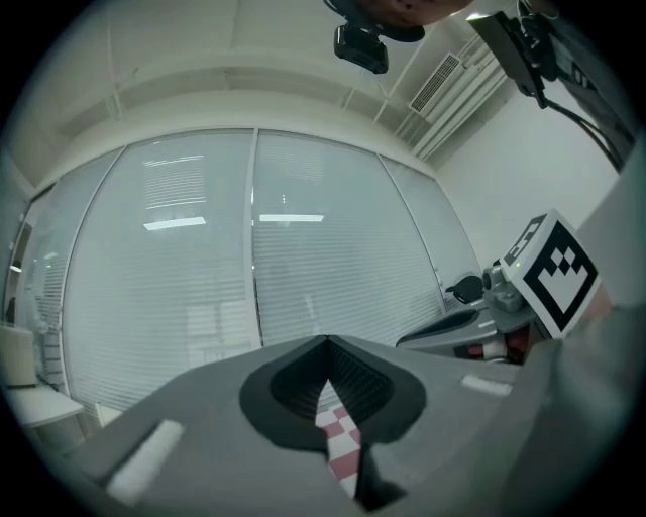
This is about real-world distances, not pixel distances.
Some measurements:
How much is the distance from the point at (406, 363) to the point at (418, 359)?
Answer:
0.3 inches
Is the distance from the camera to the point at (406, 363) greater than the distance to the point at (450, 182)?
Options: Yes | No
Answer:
No
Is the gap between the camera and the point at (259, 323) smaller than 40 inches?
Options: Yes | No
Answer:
Yes
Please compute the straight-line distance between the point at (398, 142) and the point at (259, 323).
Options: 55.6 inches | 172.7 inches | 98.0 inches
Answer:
98.0 inches
